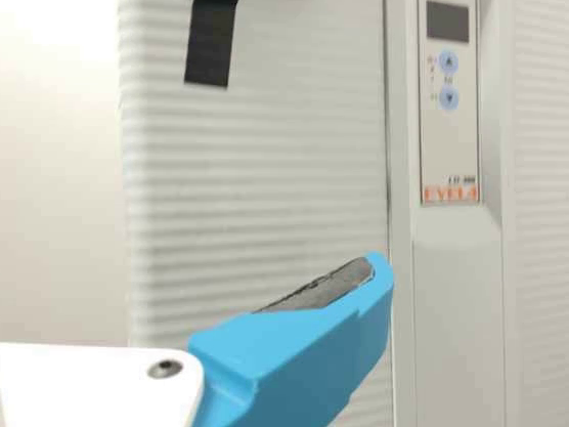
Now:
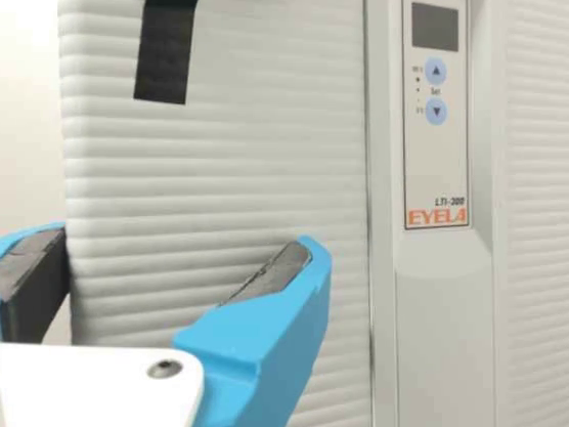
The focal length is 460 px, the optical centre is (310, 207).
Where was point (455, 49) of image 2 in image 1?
[466, 42]
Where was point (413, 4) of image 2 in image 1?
[428, 2]
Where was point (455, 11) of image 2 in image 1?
[466, 8]
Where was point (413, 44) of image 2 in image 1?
[428, 37]
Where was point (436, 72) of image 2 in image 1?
[449, 62]
